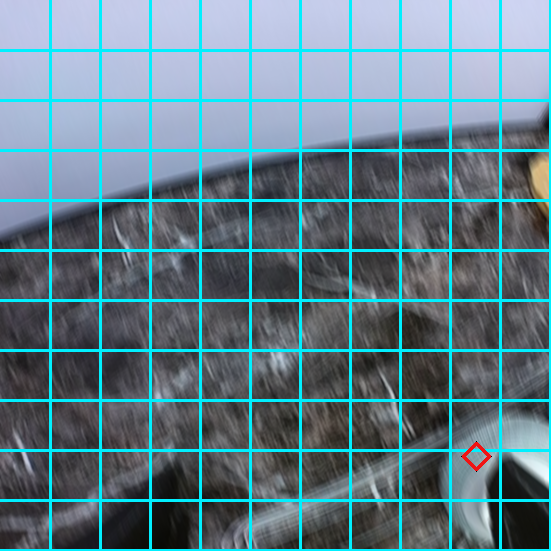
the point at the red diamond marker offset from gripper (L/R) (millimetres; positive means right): +101
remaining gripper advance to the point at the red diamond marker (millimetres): 115
